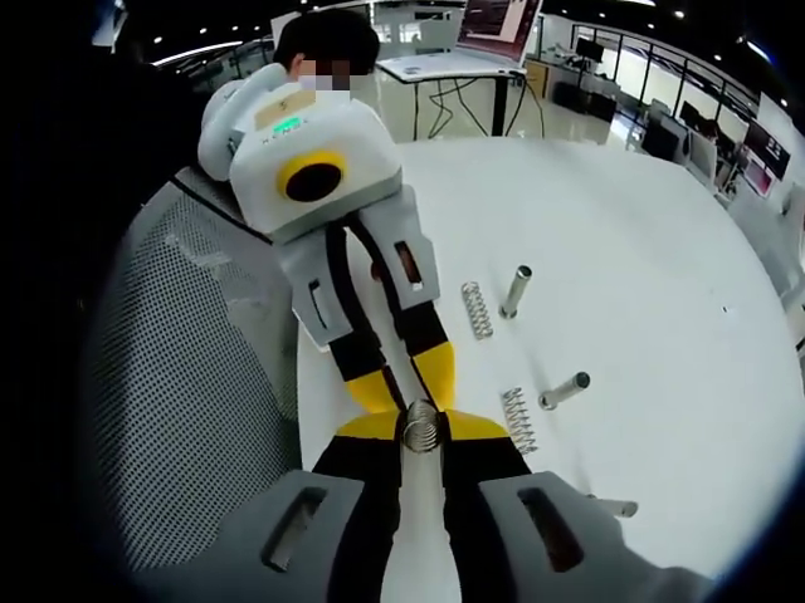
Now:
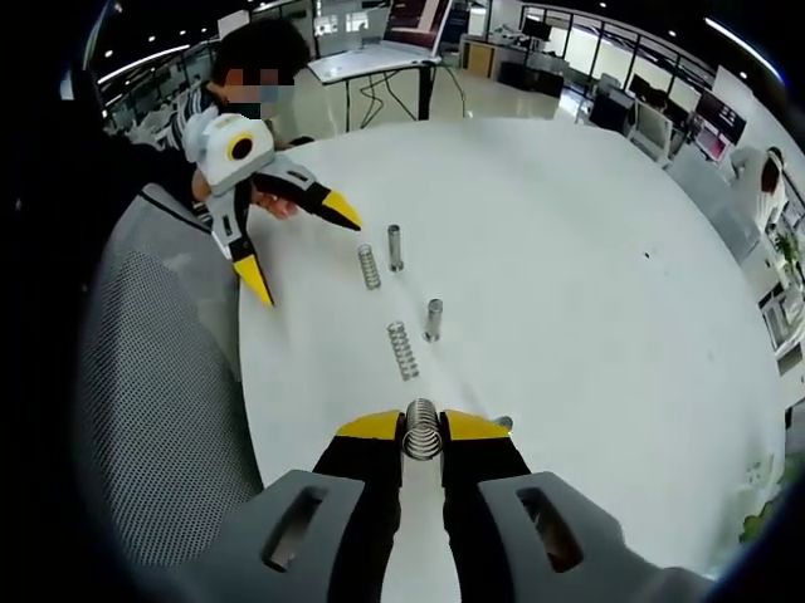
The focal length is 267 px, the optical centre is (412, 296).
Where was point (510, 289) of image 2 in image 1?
[621, 347]
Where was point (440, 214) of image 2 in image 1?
[548, 249]
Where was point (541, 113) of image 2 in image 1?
[594, 138]
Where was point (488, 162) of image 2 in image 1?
[583, 193]
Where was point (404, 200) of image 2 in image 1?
[506, 227]
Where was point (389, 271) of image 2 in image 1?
[499, 318]
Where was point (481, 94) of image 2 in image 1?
[536, 114]
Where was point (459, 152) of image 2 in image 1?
[552, 177]
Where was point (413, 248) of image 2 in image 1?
[523, 289]
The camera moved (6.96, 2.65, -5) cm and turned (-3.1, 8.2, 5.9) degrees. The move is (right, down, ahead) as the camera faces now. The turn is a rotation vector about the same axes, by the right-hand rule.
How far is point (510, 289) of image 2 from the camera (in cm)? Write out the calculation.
Same point in image 1: (621, 347)
Lens distortion: too large to triangulate
Depth ≈ 27.4 cm
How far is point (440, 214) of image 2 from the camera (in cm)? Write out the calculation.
Same point in image 1: (548, 249)
Lens distortion: too large to triangulate
Depth ≈ 33.7 cm
